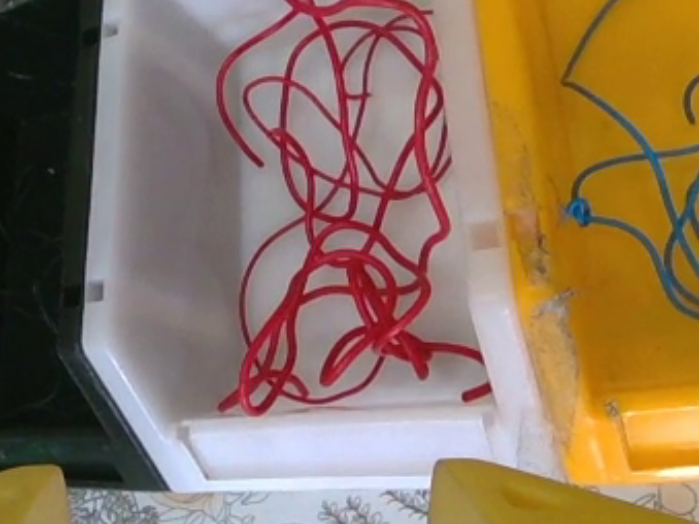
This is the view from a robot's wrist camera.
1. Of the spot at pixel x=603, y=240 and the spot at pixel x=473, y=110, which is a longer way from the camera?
The spot at pixel x=603, y=240
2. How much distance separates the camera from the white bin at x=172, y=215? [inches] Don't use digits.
Ten inches
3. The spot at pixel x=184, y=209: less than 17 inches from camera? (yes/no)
Yes
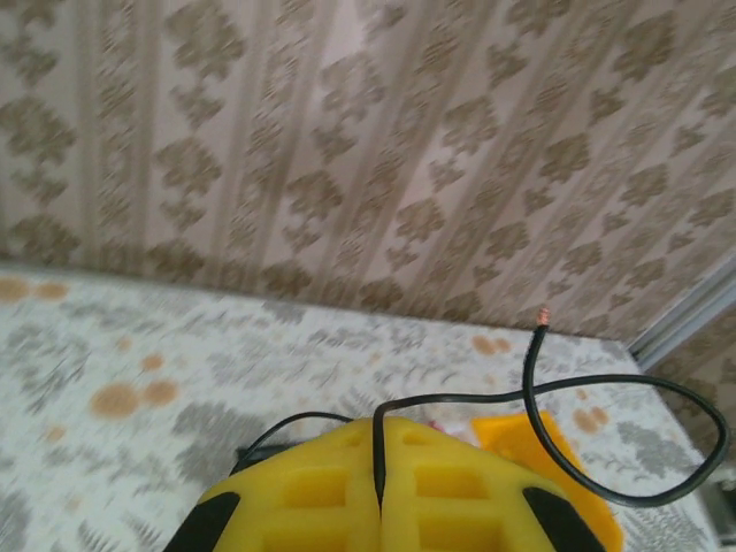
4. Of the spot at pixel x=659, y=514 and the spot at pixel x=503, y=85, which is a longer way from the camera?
The spot at pixel x=659, y=514
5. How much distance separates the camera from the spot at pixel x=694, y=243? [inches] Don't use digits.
Twenty-eight inches
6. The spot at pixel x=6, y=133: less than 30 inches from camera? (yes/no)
Yes
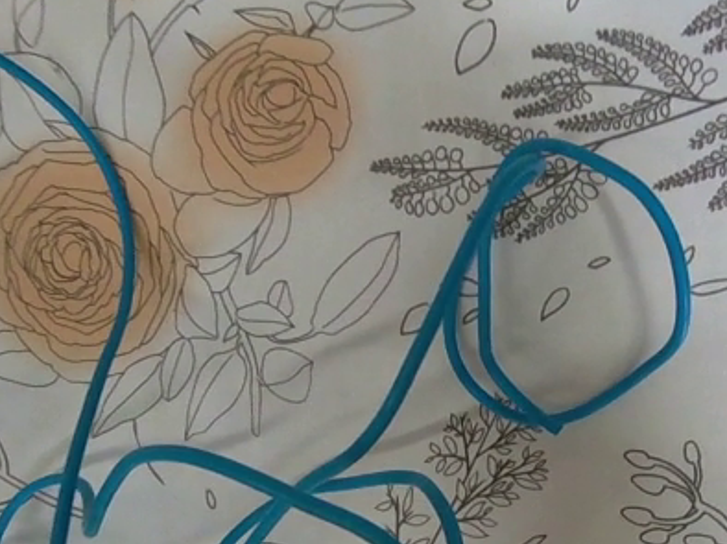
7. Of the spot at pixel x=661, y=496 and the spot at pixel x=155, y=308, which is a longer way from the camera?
The spot at pixel x=155, y=308
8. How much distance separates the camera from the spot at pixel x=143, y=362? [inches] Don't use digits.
Five inches
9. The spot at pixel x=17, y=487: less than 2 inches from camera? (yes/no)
No
